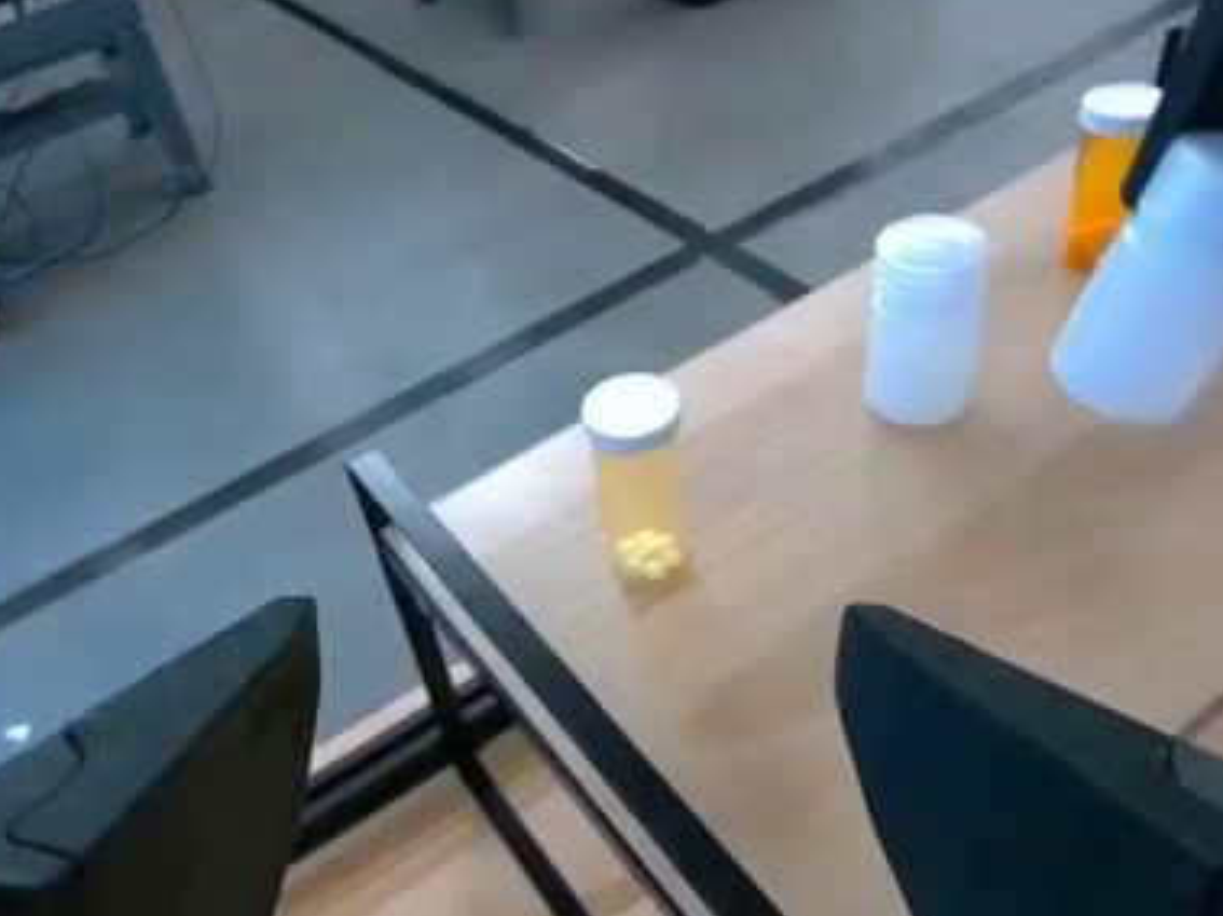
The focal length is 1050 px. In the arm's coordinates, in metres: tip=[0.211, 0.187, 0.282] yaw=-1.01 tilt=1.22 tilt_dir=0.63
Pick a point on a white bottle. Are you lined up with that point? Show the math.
White bottle: pixel (926, 338)
Going straight down, the gripper lands: below the picture
Gap right in the picture ~ 0.101 m
Gap up in the picture ~ 0.201 m
Picture right, in the arm's axes = (cos(yaw), sin(yaw)) = (cos(-1.01), sin(-1.01)) = (0.532, -0.847)
Picture up, in the arm's axes = (-sin(yaw), cos(yaw)) = (0.847, 0.532)
Move = gap right * picture right + gap up * picture up = 0.101 * (0.532, -0.847) + 0.201 * (0.847, 0.532) = (0.224, 0.021) m
Goal = tip + move = (0.211, 0.187) + (0.224, 0.021) = (0.435, 0.208) m
Distance to move = sqrt(0.224**2 + 0.021**2) = 0.225 m
Lined up (within 0.02 m)? 0.225 >= 0.02, so no
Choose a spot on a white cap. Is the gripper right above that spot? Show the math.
White cap: pixel (632, 412)
Going straight down, the gripper lands: below the picture
Gap right in the picture ~ 0.009 m
Gap up in the picture ~ 0.153 m
Picture right, in the arm's axes = (cos(yaw), sin(yaw)) = (cos(-1.01), sin(-1.01)) = (0.532, -0.847)
Picture up, in the arm's axes = (-sin(yaw), cos(yaw)) = (0.847, 0.532)
Move = gap right * picture right + gap up * picture up = 0.009 * (0.532, -0.847) + 0.153 * (0.847, 0.532) = (0.134, 0.074) m
Goal = tip + move = (0.211, 0.187) + (0.134, 0.074) = (0.345, 0.261) m
Distance to move = sqrt(0.134**2 + 0.074**2) = 0.153 m
Lined up (within 0.02 m)? 0.153 >= 0.02, so no
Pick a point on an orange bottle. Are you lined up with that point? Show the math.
Orange bottle: pixel (1121, 108)
Going straight down, the gripper lands: below the picture
Gap right in the picture ~ 0.186 m
Gap up in the picture ~ 0.278 m
Picture right, in the arm's axes = (cos(yaw), sin(yaw)) = (cos(-1.01), sin(-1.01)) = (0.532, -0.847)
Picture up, in the arm's axes = (-sin(yaw), cos(yaw)) = (0.847, 0.532)
Move = gap right * picture right + gap up * picture up = 0.186 * (0.532, -0.847) + 0.278 * (0.847, 0.532) = (0.334, -0.010) m
Goal = tip + move = (0.211, 0.187) + (0.334, -0.010) = (0.545, 0.177) m
Distance to move = sqrt(0.334**2 + (-0.010)**2) = 0.334 m
Lined up (within 0.02 m)? 0.334 >= 0.02, so no
